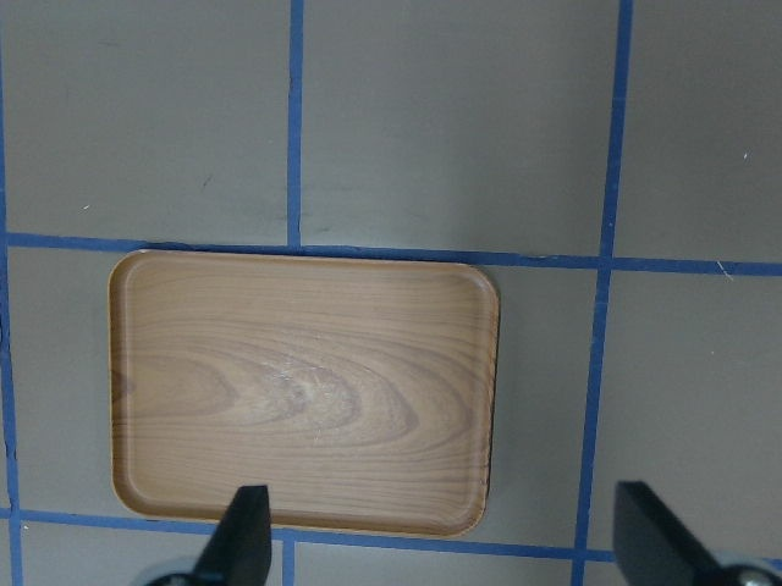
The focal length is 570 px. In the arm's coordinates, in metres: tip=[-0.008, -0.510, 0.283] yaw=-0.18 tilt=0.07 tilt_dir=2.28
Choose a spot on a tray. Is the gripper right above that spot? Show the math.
Tray: at (330, 381)
Where the gripper would land: (432, 340)
Error right in the image ≈ -0.085 m
Error up in the image ≈ -0.033 m
Image right, in the arm's axes = (cos(yaw), sin(yaw)) = (cos(-0.18), sin(-0.18)) = (0.984, -0.179)
Image up, in the arm's axes = (-sin(yaw), cos(yaw)) = (0.179, 0.984)
Move = error right · image right + error up · image up = -0.085 · (0.984, -0.179) + (-0.033) · (0.179, 0.984) = (-0.090, -0.017) m
Target = tip + move = (-0.008, -0.510) + (-0.090, -0.017) = (-0.098, -0.527) m
Distance to move = √((-0.090)² + (-0.017)²) = 0.092 m
Lined up (within 0.02 m)? 0.092 ≥ 0.02, so no
